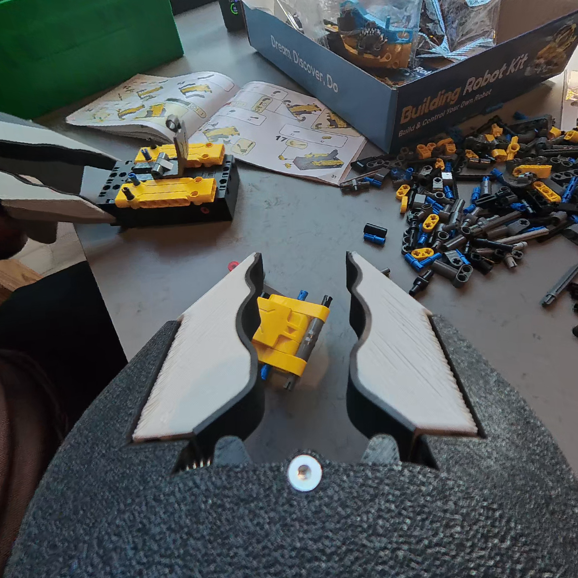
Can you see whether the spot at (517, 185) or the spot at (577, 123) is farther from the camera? The spot at (577, 123) is more distant.
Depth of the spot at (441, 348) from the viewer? The camera is 80mm from the spot at (441, 348).
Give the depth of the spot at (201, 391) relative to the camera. Approximately 72mm.
